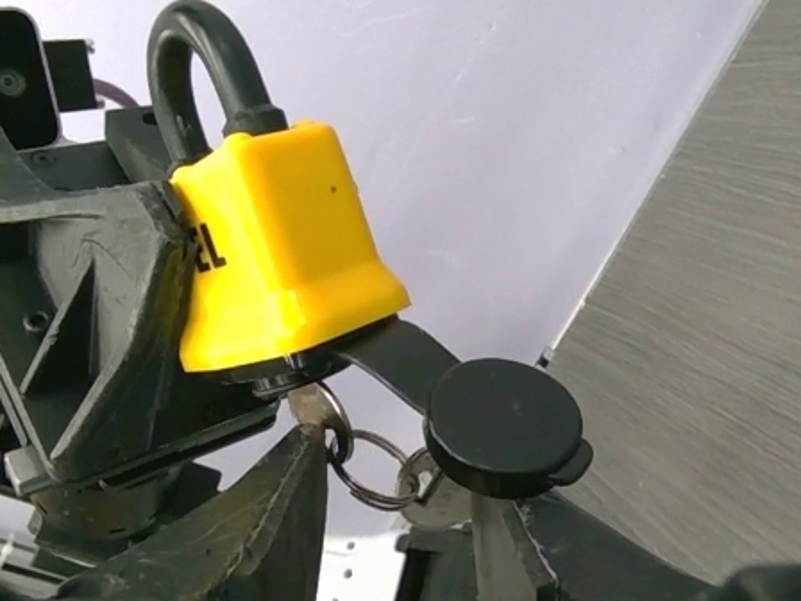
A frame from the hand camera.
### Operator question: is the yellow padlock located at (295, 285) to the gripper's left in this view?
yes

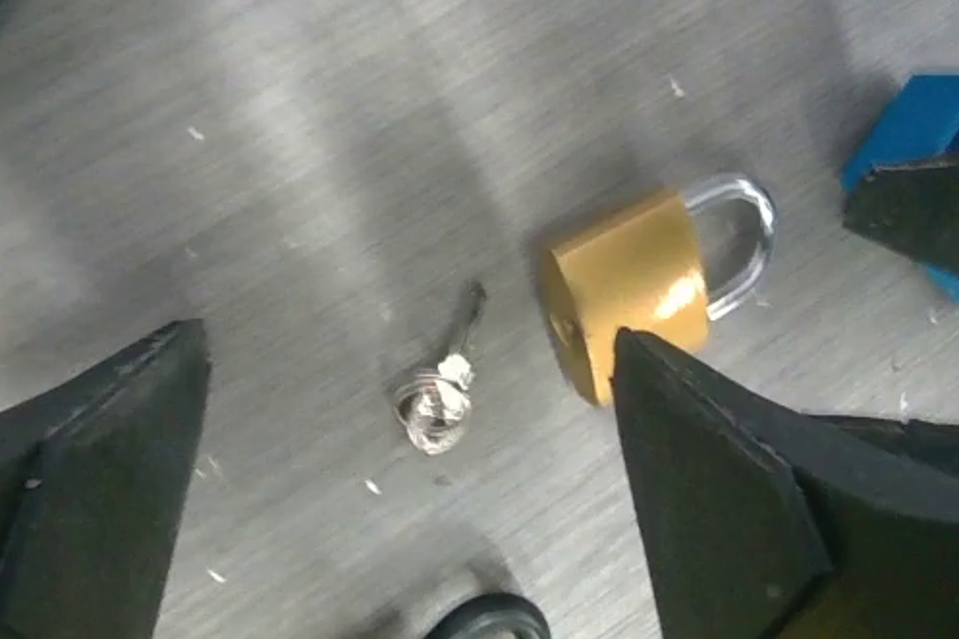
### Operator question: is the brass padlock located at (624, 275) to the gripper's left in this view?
no

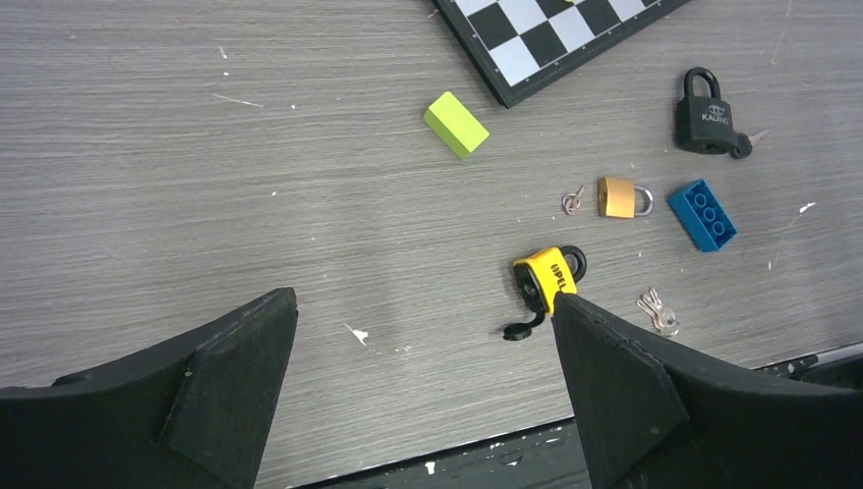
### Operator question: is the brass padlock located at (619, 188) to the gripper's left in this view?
no

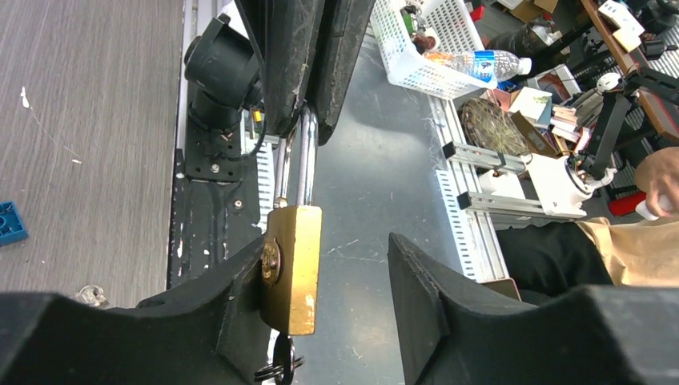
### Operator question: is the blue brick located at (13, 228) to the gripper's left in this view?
yes

